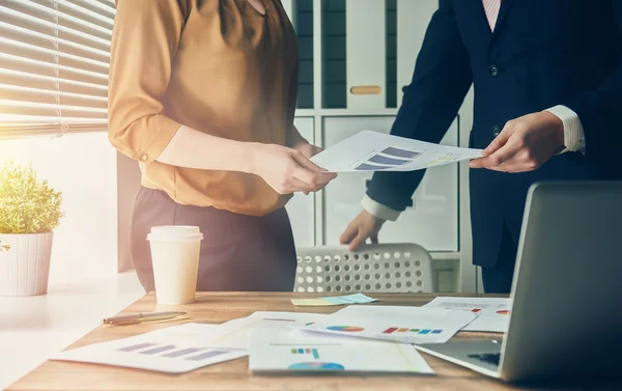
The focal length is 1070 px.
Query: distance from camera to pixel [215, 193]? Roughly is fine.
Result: Looks like 214 centimetres.
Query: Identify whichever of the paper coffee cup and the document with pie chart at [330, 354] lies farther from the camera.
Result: The paper coffee cup is further away.
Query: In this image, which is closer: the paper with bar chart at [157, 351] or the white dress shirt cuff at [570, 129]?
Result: That's the paper with bar chart.
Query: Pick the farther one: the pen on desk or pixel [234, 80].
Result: Farther: pixel [234, 80]
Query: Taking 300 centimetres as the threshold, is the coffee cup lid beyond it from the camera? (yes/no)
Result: No
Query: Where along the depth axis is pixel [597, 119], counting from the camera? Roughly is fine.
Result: Its depth is about 213 centimetres.
